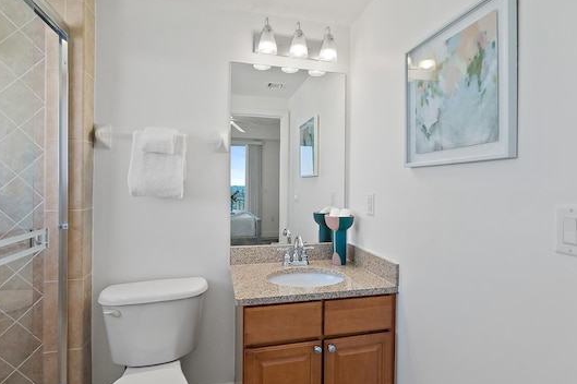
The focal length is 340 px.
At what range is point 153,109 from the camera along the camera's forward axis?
1926 millimetres

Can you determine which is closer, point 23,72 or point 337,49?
point 23,72

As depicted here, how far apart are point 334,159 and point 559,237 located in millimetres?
1403

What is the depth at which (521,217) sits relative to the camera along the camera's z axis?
37.5 inches

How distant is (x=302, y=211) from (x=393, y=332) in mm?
872

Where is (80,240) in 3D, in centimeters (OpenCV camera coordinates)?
(-103, 24, 176)

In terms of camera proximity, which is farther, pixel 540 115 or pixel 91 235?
pixel 91 235

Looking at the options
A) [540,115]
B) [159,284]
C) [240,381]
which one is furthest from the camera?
[159,284]

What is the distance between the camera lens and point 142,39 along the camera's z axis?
1.91 meters

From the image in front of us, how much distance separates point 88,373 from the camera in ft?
6.11

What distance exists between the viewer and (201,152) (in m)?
1.99

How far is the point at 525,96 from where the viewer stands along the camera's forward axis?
0.94m

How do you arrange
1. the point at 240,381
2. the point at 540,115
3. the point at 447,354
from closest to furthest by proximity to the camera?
the point at 540,115 < the point at 447,354 < the point at 240,381

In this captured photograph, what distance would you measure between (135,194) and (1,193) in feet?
1.70

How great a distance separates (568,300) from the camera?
827mm

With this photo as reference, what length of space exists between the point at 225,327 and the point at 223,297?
179mm

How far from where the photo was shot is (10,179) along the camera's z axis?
151cm

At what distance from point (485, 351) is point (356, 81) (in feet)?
5.12

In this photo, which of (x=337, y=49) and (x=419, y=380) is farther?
(x=337, y=49)

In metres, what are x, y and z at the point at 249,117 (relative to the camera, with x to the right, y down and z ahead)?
(-0.23, -0.44, 2.05)

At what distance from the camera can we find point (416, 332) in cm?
146

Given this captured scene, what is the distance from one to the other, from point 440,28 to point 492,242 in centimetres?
80

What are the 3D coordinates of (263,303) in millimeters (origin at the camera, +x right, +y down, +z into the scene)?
(-104, 470, 1456)
